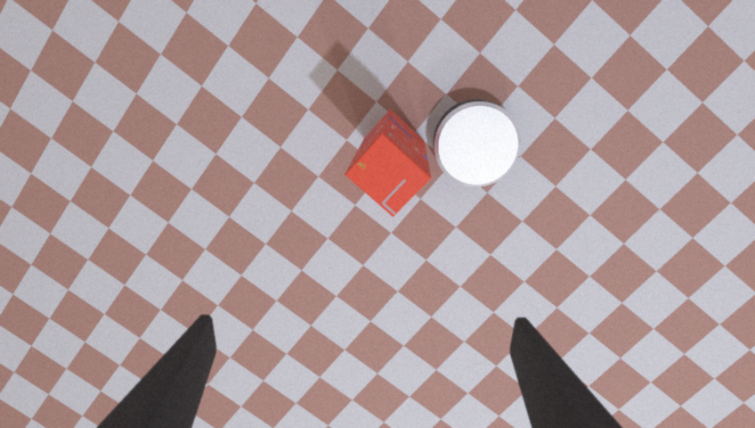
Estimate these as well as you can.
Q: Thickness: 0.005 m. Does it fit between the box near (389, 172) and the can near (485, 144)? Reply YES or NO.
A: YES.
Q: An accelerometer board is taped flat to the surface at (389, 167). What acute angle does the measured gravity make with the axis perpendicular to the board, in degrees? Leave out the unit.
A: 0
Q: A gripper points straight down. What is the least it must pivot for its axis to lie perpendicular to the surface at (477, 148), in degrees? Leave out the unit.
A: 0
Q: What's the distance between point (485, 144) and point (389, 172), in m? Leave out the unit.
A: 0.164
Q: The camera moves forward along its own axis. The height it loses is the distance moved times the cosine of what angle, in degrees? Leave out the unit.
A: 18
